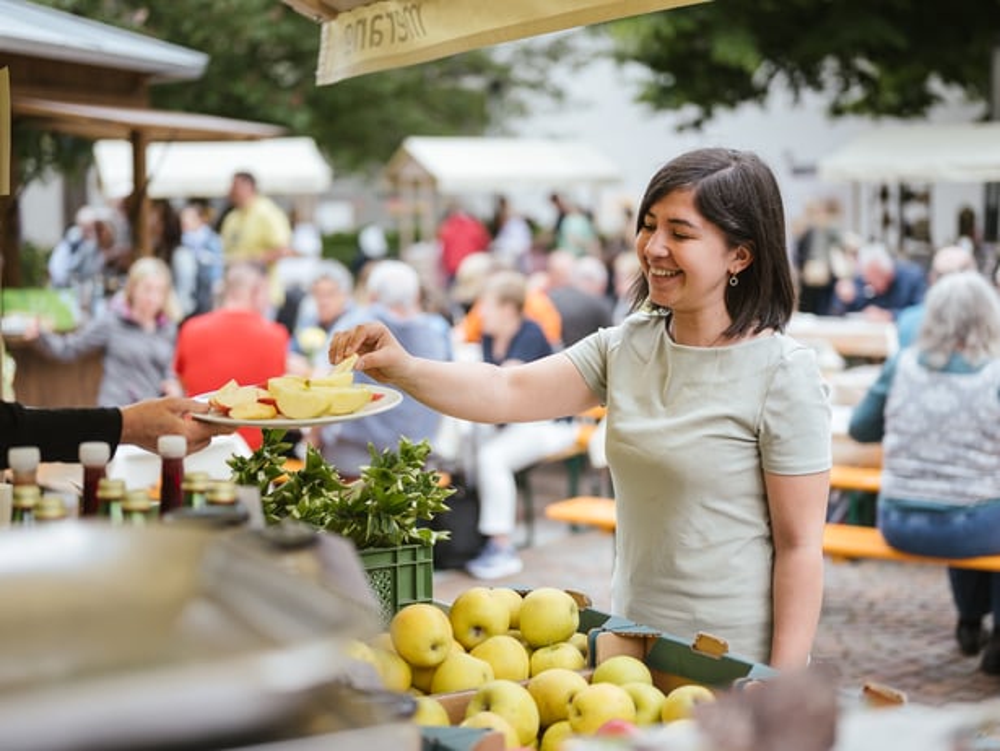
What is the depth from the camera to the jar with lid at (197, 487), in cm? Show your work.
Edges: (195, 472), (195, 507)
Physical size across the line of sight ≈ 5.3 cm
Size in pixels = 507 - 472 = 35 px
Focal length ≈ 1440 px
Distance = focal length · physical size / size in pixels = 1440 · 5.3 / 35 = 218.1 cm
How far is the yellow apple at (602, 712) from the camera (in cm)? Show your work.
Edges: (568, 711), (635, 711)
Physical size across the line of sight ≈ 11.0 cm
Size in pixels = 635 - 568 = 67 px
Distance = focal length · physical size / size in pixels = 1440 · 11.0 / 67 = 236.4 cm
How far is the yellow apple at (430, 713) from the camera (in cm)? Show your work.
Edges: (413, 718), (450, 718)
Physical size across the line of sight ≈ 5.7 cm
Size in pixels = 450 - 413 = 37 px
Distance = focal length · physical size / size in pixels = 1440 · 5.7 / 37 = 221.8 cm
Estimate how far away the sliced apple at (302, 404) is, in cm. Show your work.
Edges: (275, 403), (330, 403)
Physical size across the line of sight ≈ 10.9 cm
Size in pixels = 330 - 275 = 55 px
Distance = focal length · physical size / size in pixels = 1440 · 10.9 / 55 = 285.4 cm
